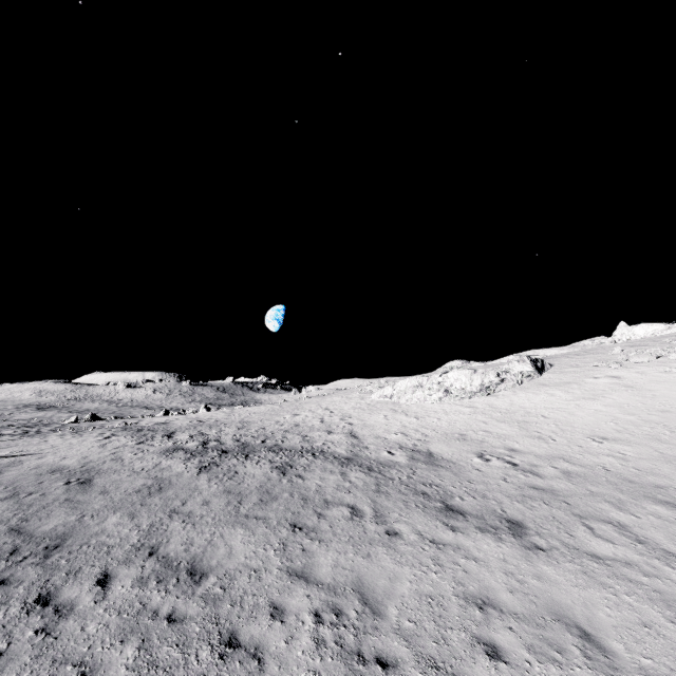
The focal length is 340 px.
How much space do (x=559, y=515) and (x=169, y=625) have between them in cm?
1128

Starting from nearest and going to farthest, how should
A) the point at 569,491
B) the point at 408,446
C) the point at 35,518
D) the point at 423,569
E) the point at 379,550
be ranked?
the point at 423,569 < the point at 379,550 < the point at 35,518 < the point at 569,491 < the point at 408,446

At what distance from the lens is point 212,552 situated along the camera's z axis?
29.0 ft

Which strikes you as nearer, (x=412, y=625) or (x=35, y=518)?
(x=412, y=625)

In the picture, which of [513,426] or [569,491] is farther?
[513,426]

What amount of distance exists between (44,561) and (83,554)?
30.2 inches

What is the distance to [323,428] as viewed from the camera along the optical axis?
986 inches

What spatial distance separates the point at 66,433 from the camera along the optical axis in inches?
1178

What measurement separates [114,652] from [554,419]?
22082 millimetres

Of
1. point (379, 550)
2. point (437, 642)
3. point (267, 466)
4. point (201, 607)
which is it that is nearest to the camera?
point (437, 642)

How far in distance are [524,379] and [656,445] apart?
12.9 metres

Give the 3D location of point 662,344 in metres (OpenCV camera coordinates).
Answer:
(28.29, 0.60, 29.44)

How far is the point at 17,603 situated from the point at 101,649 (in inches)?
99.1

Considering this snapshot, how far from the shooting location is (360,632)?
257 inches

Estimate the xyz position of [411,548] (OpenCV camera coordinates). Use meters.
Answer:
(2.00, 5.75, 9.23)

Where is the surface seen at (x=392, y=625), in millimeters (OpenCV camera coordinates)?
(1076, 5691, 6684)

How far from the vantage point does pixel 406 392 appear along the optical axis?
30672 mm

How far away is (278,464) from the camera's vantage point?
53.6 feet

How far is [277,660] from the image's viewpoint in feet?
19.2

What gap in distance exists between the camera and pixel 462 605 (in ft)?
23.7

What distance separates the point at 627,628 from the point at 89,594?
1104 cm

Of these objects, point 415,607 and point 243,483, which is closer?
point 415,607

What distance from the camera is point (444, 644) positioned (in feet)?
20.6
